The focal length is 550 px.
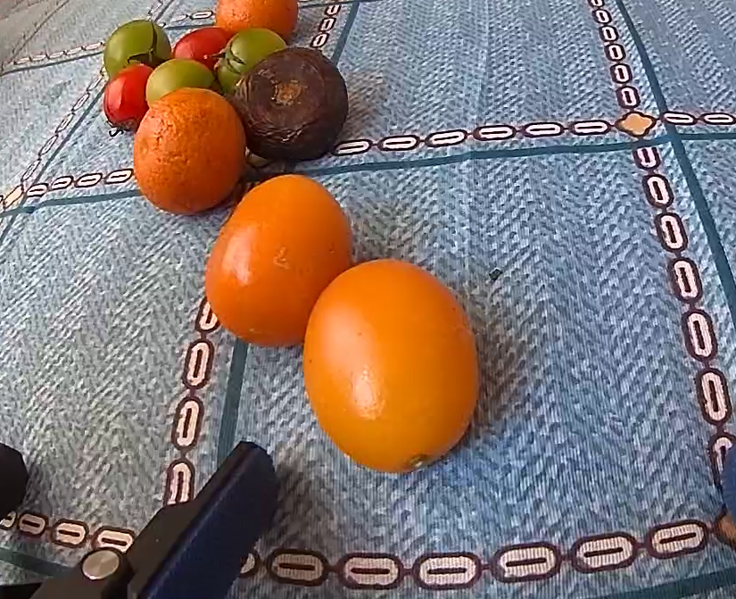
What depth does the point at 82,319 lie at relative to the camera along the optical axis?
15.7 cm

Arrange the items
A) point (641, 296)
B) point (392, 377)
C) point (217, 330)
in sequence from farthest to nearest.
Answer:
point (217, 330)
point (641, 296)
point (392, 377)

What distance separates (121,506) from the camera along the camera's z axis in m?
0.12

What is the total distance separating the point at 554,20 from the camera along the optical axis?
207mm

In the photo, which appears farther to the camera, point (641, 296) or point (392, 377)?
point (641, 296)

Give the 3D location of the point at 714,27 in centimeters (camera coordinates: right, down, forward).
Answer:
(15.0, -12.7, 19.1)

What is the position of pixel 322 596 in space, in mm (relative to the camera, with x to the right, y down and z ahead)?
(-12, 60, 101)

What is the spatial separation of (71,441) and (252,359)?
0.193 feet

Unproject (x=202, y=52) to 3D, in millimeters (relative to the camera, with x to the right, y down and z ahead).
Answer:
(-73, -99, 204)

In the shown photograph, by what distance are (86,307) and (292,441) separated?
86 millimetres

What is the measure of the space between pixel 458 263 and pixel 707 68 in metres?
0.14

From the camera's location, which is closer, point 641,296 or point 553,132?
point 641,296

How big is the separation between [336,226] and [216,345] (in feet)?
0.16

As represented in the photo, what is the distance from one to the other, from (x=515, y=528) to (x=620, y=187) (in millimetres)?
101

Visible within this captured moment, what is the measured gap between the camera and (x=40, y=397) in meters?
0.14

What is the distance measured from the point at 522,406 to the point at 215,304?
74 mm

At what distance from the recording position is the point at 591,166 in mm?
153

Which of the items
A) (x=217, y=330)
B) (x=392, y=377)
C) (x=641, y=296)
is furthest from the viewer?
(x=217, y=330)

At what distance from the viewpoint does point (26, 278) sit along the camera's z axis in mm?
173

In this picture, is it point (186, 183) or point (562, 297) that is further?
point (186, 183)

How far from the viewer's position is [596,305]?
0.407 feet

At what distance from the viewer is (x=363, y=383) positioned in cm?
9.9

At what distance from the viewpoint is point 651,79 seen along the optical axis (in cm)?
17.2
